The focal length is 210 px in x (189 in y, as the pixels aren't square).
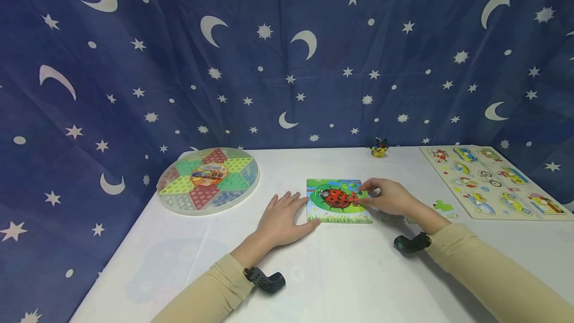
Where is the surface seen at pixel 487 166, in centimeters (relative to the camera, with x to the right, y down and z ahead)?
(58.6, 1.4, 62.7)

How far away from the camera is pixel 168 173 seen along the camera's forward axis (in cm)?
63.0

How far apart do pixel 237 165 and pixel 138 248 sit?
1.034 feet

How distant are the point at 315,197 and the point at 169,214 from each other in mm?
358

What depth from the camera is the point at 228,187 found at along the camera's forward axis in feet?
1.869

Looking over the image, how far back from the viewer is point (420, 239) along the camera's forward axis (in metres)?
0.398

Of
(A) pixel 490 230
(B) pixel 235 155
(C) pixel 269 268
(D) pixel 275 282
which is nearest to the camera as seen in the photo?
(D) pixel 275 282

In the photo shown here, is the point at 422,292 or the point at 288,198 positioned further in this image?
the point at 288,198

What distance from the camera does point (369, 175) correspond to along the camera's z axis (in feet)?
2.022

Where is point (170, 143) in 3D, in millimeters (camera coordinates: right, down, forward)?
(-375, -65, 691)

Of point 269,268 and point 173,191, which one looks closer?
point 269,268

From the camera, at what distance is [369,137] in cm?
71.6

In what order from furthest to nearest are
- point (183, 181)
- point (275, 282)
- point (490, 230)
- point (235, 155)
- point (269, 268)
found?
point (235, 155) > point (183, 181) > point (490, 230) > point (269, 268) > point (275, 282)

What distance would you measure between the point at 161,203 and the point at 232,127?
0.308 metres

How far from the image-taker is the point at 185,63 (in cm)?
53.0

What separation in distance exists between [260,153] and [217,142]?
0.150 metres

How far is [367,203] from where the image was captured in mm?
498

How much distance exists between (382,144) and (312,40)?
376mm

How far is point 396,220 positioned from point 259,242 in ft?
1.036

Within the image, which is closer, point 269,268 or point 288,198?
point 269,268

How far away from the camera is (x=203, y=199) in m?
0.538

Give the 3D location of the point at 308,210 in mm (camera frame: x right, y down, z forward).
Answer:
(52, 131, 518)

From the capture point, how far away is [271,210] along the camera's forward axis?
0.478m
